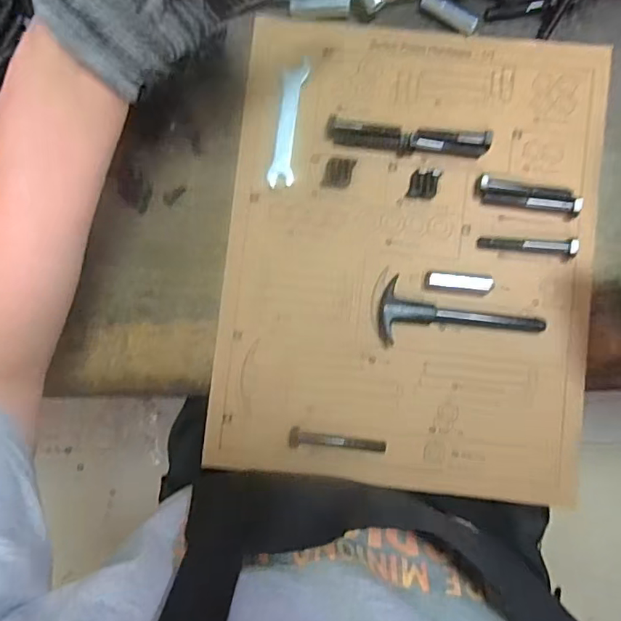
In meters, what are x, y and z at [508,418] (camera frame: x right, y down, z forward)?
(0.157, 0.086, 0.402)

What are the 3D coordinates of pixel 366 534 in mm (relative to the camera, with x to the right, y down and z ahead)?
(32, 127, 288)

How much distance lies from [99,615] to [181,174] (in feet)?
1.07

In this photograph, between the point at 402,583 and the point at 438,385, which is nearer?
the point at 402,583

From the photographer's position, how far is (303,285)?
0.42 m

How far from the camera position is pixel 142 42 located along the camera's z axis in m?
0.28

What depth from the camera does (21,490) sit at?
27.0cm

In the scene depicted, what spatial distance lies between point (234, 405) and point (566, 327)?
0.27 meters

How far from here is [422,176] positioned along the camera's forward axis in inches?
16.31

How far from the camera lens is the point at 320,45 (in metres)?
0.42

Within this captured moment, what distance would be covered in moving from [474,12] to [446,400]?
0.31 meters

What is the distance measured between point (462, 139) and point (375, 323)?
162 mm

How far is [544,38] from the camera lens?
0.41 meters

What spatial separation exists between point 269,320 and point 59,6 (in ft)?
0.80

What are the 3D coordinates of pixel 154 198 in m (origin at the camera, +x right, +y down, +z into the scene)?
(-0.129, -0.093, 0.430)

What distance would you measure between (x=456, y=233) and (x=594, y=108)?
14.5cm

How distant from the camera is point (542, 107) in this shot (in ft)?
1.35

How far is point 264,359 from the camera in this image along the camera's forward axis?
0.42 meters

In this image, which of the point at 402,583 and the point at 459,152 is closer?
the point at 402,583

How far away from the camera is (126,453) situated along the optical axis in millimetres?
1052

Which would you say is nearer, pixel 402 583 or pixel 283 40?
pixel 402 583
